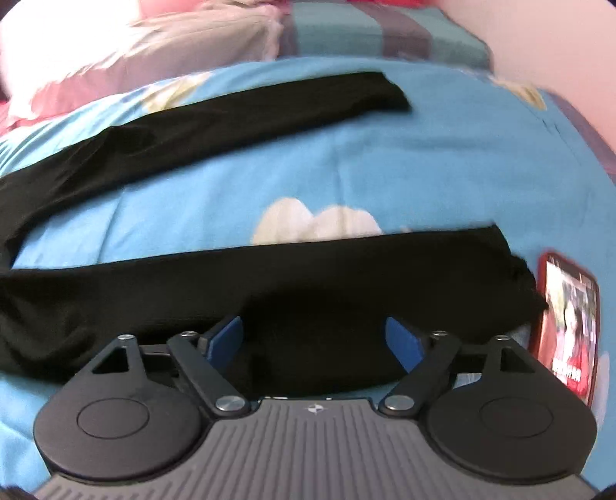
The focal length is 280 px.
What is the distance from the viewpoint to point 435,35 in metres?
0.67

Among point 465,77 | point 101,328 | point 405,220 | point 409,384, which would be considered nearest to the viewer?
point 409,384

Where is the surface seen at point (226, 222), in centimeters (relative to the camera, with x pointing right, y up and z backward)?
(-6.7, 2.2, -21.6)

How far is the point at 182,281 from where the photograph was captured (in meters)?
0.18

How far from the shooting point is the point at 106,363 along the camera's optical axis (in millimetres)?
67

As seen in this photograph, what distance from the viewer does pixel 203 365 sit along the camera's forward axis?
0.07 meters

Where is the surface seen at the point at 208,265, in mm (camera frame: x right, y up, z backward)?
(-71, -10, -187)

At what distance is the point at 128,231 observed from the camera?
21.8 centimetres

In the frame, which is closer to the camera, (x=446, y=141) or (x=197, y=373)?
(x=197, y=373)

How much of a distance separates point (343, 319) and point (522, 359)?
111 mm

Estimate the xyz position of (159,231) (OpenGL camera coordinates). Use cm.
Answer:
(-12.9, 1.6, -21.6)

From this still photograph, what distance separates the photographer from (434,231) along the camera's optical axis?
0.634 feet

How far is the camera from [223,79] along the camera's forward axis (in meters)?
0.35

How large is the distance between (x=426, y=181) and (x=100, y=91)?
3.275 feet

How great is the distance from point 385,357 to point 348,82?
32.3 cm

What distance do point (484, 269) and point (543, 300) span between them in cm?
5.6

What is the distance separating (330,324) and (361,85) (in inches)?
11.80

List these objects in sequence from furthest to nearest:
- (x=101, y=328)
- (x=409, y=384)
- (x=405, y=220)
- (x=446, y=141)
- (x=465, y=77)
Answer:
(x=465, y=77) → (x=446, y=141) → (x=405, y=220) → (x=101, y=328) → (x=409, y=384)

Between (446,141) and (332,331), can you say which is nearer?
(332,331)

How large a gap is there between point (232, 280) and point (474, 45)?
41.67 inches

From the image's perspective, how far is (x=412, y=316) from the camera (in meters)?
0.16

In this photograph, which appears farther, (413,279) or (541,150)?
(541,150)

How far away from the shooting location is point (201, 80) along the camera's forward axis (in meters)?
0.36
